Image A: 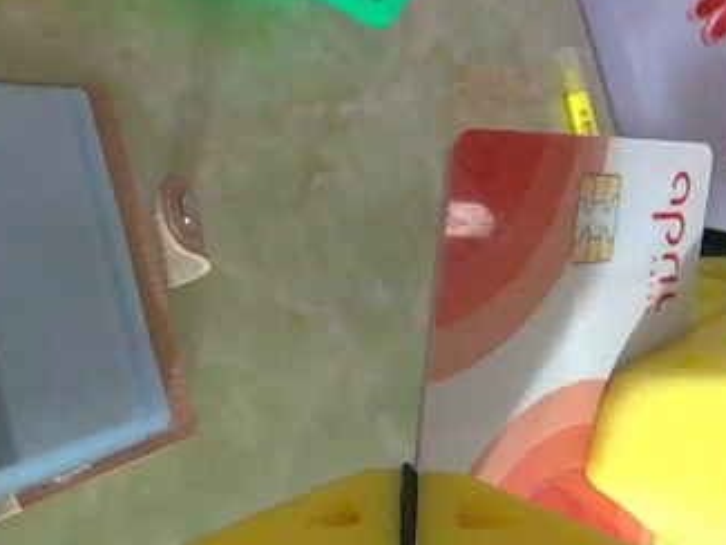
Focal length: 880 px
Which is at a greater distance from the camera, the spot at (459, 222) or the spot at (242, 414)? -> the spot at (242, 414)
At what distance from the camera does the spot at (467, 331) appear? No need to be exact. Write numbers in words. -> ten centimetres
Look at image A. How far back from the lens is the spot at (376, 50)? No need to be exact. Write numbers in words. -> forty centimetres
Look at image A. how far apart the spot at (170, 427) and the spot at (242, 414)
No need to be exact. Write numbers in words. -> four centimetres
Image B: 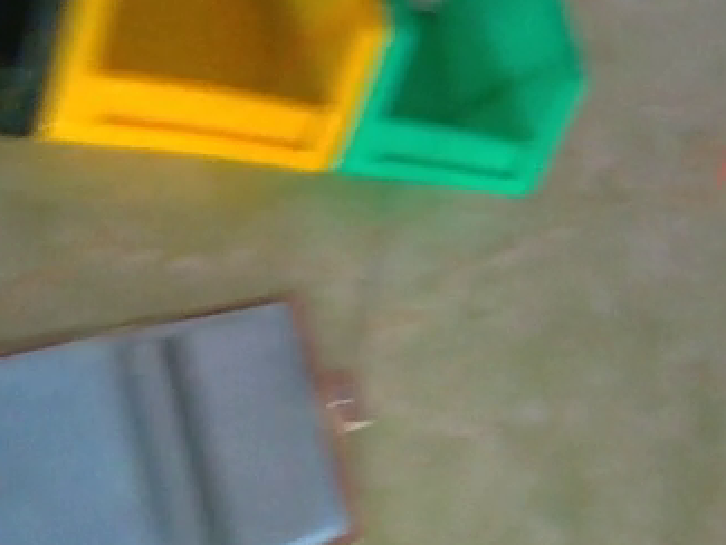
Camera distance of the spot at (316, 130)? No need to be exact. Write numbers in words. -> thirty-six centimetres
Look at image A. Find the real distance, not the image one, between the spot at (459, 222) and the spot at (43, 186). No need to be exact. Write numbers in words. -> sixteen centimetres
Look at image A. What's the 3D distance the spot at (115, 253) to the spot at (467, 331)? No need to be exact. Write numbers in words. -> sixteen centimetres
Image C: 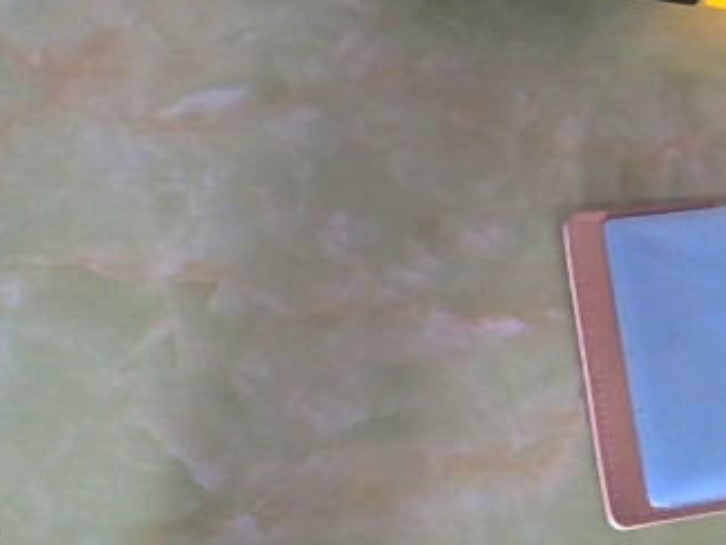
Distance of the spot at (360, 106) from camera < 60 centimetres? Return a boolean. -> true
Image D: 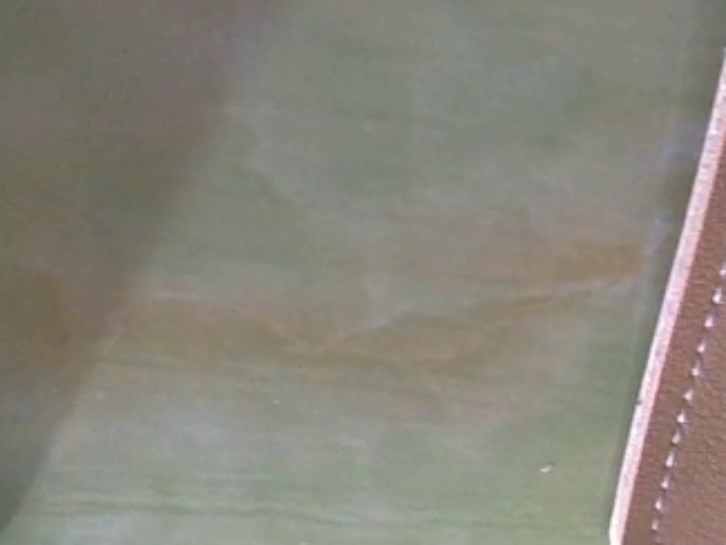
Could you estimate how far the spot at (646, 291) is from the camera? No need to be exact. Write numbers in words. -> eight centimetres
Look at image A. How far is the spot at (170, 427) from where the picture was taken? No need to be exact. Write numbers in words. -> twenty-four centimetres
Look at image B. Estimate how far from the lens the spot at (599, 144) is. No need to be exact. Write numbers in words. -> fifty-five centimetres
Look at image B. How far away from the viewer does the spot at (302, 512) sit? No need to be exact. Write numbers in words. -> thirty-five centimetres
